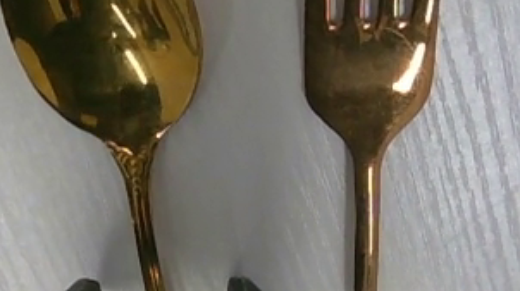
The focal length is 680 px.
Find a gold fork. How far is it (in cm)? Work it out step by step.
Location: (369, 62)
Endpoints: (304, 70), (431, 81)
Size in the image = sqrt((431 - 304)**2 + (81 - 70)**2) = 127 px
True size ~ 2.3 cm
Depth = focal length * true size / size in the image = 680 * 2.3 / 127 = 12.3 cm
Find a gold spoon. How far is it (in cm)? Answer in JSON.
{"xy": [97, 2], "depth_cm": 11.1}
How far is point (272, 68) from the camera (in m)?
0.126
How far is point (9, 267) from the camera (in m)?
0.152
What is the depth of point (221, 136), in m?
0.133
